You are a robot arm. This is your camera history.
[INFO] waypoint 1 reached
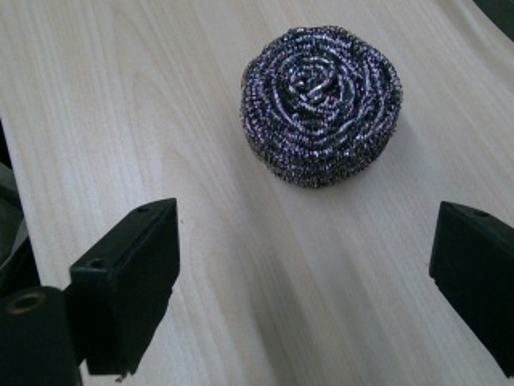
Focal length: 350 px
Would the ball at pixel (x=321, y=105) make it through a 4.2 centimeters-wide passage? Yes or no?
No
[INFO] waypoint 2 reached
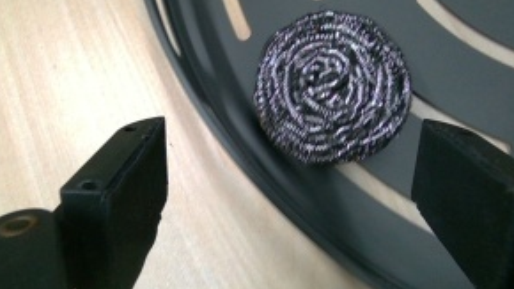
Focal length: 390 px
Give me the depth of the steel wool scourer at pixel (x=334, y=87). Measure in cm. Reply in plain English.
Looks like 13.6 centimeters.
